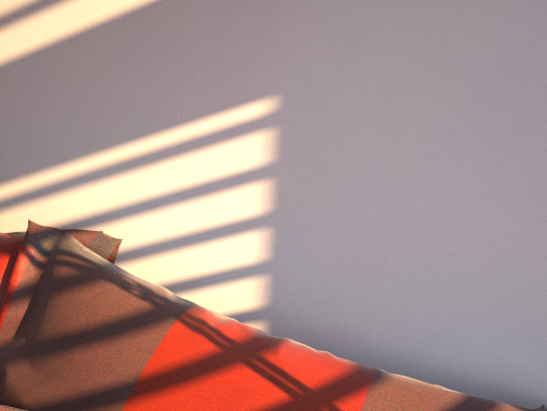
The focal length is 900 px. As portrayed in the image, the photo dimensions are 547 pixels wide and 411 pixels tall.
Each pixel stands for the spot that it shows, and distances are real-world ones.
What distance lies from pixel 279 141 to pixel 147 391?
1.36ft

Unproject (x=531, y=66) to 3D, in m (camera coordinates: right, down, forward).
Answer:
(0.31, -0.17, 1.10)

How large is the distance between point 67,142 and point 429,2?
0.61 meters

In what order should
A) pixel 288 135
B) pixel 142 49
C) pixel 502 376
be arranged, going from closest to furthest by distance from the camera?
pixel 502 376
pixel 288 135
pixel 142 49

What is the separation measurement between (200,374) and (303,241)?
0.30 metres

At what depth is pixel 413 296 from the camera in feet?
3.96

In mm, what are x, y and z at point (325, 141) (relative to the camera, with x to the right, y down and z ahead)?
(70, -86, 1231)

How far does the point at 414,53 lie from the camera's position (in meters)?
1.16

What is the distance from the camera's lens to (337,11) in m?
1.20

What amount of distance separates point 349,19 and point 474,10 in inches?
6.5

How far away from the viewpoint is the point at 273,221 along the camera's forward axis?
50.6 inches

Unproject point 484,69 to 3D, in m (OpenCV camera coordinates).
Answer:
(0.26, -0.17, 1.12)

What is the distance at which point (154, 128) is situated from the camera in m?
1.35

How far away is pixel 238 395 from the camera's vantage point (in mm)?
1015

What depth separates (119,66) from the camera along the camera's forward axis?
53.5 inches

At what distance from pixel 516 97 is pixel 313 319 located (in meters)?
0.42

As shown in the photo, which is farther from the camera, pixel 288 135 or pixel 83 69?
pixel 83 69

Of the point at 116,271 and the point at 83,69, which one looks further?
the point at 83,69

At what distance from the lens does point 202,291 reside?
136 cm

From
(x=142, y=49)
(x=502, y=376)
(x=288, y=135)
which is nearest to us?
(x=502, y=376)

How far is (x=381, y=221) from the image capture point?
1.21 meters

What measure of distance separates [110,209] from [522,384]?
0.67m

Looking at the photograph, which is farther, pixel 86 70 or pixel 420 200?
pixel 86 70
